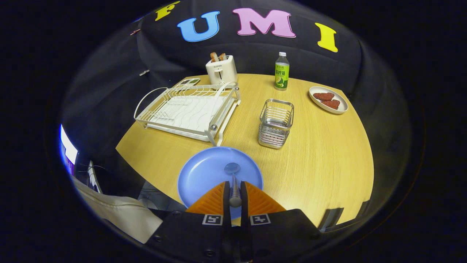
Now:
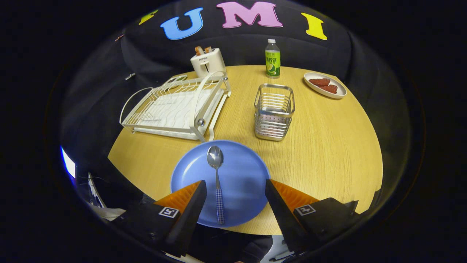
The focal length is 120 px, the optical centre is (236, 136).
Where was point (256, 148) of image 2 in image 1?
[257, 153]
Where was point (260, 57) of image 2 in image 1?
[271, 66]
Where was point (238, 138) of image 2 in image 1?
[242, 144]
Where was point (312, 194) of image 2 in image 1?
[301, 197]
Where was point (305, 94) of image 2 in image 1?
[307, 107]
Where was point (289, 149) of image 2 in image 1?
[286, 157]
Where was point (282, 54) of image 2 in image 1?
[292, 66]
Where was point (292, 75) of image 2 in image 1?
[298, 87]
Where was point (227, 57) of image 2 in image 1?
[239, 65]
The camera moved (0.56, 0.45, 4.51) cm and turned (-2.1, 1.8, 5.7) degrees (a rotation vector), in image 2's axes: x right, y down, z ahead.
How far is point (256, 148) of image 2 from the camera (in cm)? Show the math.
Match in image 1: (257, 153)
Lens distortion: small
Corrected for the turn = (257, 153) rotated by (2.1, -1.8, -5.7) degrees = (254, 147)
Disparity in x = 254 − 256 = -2 px, too small to triangulate
Depth ≈ 25.1 cm
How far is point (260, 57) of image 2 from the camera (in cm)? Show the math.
Match in image 1: (271, 66)
Lens distortion: too large to triangulate
Depth ≈ 57.3 cm
